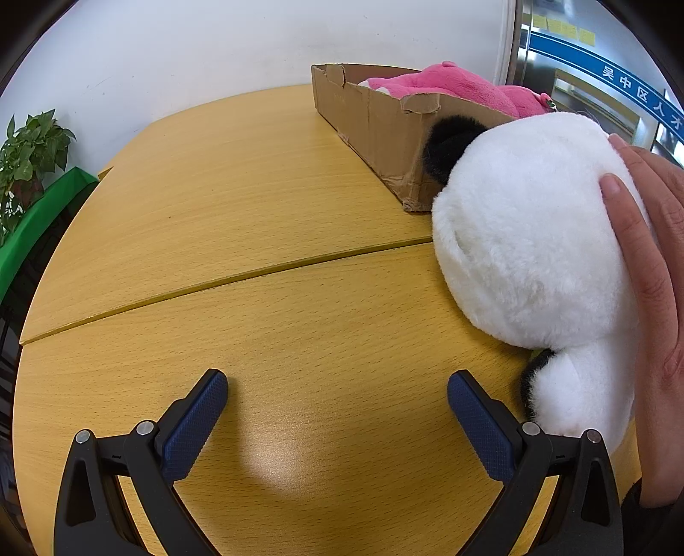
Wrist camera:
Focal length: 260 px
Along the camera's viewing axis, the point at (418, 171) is 15.3 cm out.
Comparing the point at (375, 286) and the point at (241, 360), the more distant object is the point at (375, 286).
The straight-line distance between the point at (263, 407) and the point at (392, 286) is 8.9 cm.
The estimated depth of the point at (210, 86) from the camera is 53.2 cm.
